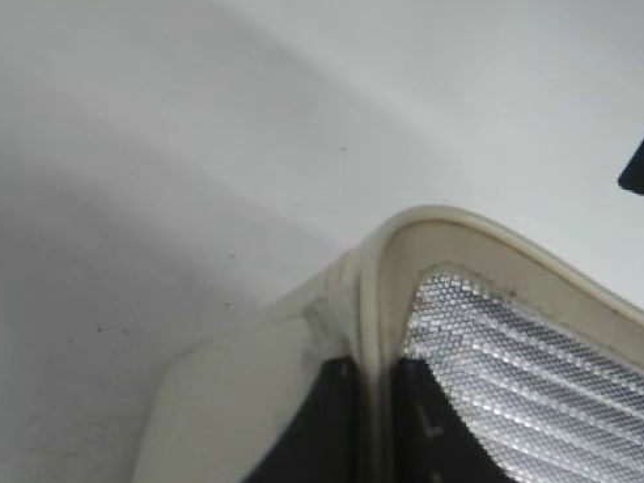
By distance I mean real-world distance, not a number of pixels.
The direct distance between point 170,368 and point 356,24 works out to 19 cm.
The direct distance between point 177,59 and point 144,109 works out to 3 cm.
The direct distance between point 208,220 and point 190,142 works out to 3 cm.
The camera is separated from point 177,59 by 28 cm.
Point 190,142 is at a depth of 27 cm.
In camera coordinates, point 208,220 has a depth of 26 cm.
